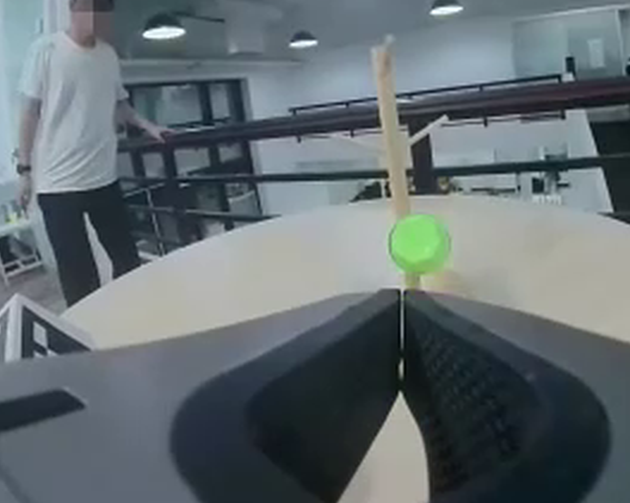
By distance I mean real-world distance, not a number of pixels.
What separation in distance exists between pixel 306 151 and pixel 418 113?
6.243 meters

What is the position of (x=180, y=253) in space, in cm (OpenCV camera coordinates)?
(-30.2, 1.4, 84.9)

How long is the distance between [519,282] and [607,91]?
26.18 inches

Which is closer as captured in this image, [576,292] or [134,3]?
[576,292]

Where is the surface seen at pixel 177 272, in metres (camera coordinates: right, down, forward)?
(-0.272, 0.050, 0.758)

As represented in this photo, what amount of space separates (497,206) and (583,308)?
39.4cm

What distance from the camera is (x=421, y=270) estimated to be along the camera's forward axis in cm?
36.4

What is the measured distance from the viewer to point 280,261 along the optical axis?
72.8cm

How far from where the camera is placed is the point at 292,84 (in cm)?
651.1

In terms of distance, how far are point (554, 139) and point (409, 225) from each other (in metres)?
6.168

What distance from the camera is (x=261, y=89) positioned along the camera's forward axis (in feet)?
21.770

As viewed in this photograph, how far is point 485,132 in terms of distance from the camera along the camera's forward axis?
549.5cm

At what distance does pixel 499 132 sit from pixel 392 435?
6.241 meters

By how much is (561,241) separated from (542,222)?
89 millimetres

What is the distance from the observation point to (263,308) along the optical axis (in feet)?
1.916

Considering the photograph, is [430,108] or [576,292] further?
[430,108]

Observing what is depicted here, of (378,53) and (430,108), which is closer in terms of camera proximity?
(378,53)

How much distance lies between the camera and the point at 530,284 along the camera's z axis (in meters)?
0.458

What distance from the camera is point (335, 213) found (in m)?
0.914

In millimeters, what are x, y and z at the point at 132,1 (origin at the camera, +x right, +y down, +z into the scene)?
(-2753, -3152, 4117)

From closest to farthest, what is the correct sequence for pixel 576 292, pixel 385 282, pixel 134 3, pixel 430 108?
pixel 576 292, pixel 385 282, pixel 430 108, pixel 134 3

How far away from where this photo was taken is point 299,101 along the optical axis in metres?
6.601

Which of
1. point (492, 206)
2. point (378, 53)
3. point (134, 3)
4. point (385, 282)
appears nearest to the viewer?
point (378, 53)
